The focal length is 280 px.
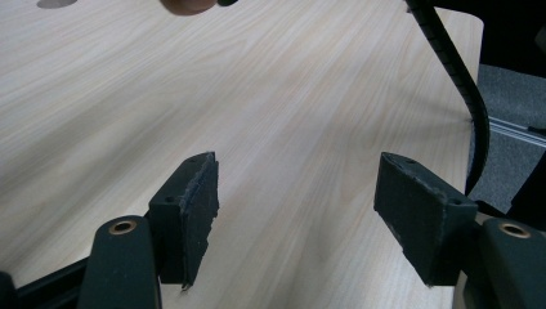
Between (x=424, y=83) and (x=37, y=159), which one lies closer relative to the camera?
(x=37, y=159)

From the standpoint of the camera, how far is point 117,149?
208 mm

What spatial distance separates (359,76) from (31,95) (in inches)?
11.86

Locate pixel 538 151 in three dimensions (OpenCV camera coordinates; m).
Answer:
(0.980, -0.013, 1.024)

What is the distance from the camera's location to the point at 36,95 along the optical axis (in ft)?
0.811

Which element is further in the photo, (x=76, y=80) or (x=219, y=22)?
(x=219, y=22)

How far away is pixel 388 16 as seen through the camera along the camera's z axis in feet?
1.173

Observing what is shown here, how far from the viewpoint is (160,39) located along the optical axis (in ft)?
1.025

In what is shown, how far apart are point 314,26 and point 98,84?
243 mm

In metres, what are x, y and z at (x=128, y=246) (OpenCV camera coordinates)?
(-0.032, 0.020, 0.062)

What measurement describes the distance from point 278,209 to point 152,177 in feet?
0.296

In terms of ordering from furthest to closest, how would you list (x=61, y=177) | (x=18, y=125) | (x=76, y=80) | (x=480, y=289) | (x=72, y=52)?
(x=72, y=52) → (x=76, y=80) → (x=18, y=125) → (x=61, y=177) → (x=480, y=289)

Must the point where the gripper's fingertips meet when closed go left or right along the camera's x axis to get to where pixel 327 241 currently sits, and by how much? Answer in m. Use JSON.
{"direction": "right", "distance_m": 0.023}

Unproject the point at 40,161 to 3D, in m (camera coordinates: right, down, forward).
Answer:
(-0.168, 0.005, 0.200)

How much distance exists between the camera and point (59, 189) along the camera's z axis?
18.5cm

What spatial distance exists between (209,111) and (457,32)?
0.311m

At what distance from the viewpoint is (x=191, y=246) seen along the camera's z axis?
76 mm

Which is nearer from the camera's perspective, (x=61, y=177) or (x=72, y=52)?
(x=61, y=177)

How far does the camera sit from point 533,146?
3.408 feet

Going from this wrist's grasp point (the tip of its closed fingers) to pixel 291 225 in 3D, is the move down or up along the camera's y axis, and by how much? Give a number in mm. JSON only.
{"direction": "down", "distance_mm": 36}

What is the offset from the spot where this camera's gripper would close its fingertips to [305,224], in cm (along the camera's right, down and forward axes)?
(1.0, 3.5, 5.8)

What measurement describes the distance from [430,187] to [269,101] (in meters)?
0.185

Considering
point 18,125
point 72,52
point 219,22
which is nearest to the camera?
point 18,125

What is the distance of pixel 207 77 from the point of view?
0.267 metres

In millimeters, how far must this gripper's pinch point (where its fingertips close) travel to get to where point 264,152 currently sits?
96

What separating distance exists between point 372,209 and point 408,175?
10.2 cm

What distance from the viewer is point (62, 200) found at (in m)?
0.180
